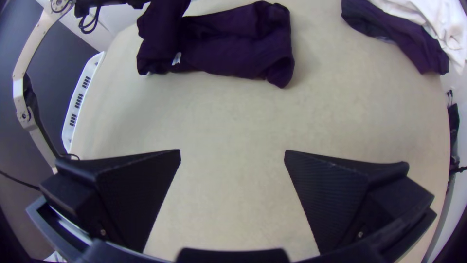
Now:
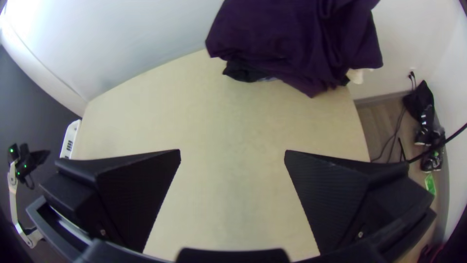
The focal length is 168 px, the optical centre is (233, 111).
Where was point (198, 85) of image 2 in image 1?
[303, 19]
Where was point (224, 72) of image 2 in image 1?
[342, 15]
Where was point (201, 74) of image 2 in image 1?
[305, 9]
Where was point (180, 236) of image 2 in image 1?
[266, 222]
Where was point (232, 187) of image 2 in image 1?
[360, 152]
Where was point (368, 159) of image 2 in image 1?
[449, 149]
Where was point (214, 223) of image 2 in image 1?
hidden
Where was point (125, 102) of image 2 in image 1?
hidden
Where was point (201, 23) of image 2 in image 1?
out of view
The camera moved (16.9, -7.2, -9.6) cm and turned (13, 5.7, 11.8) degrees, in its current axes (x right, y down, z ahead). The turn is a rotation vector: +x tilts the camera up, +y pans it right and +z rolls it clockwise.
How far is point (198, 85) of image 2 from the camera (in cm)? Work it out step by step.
Match in image 1: (303, 19)
Lens distortion: too large to triangulate
Depth ≈ 42.6 cm
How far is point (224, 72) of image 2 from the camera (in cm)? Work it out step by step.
Match in image 1: (342, 15)
Lens distortion: too large to triangulate
Depth ≈ 38.0 cm
